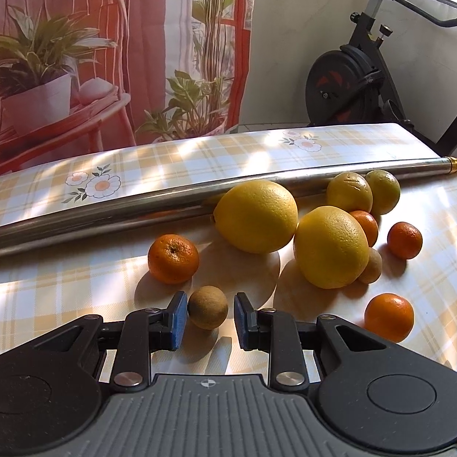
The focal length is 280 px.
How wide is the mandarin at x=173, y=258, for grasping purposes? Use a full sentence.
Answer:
Edge to edge, the mandarin at x=173, y=258 spans 3.5 cm.
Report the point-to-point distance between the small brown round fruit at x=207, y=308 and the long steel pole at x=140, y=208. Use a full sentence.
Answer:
A straight line from the small brown round fruit at x=207, y=308 to the long steel pole at x=140, y=208 would be 10.3 cm long.
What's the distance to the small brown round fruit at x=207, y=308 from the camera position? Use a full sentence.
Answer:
The small brown round fruit at x=207, y=308 has a depth from the camera of 14.5 cm.
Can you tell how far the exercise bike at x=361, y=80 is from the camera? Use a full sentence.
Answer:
The exercise bike at x=361, y=80 has a depth from the camera of 84.2 cm.
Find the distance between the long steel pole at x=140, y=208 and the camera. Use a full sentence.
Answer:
The distance between the lens and the long steel pole at x=140, y=208 is 21.0 cm.
